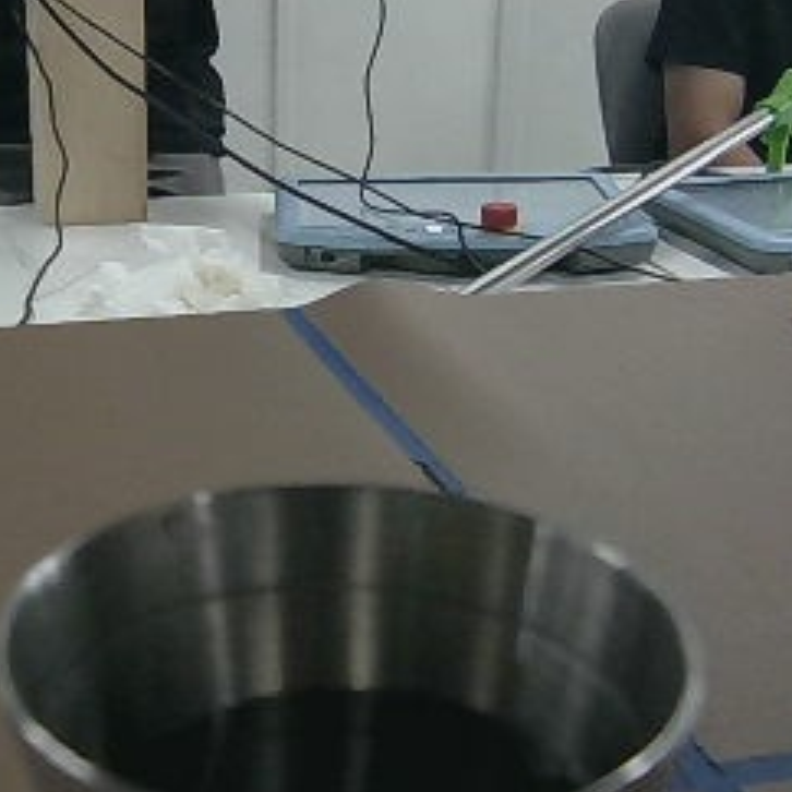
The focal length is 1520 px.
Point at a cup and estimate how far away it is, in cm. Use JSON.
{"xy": [348, 738], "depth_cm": 13.1}
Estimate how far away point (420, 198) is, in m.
1.278
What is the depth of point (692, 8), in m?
1.898
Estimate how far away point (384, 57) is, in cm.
272.4
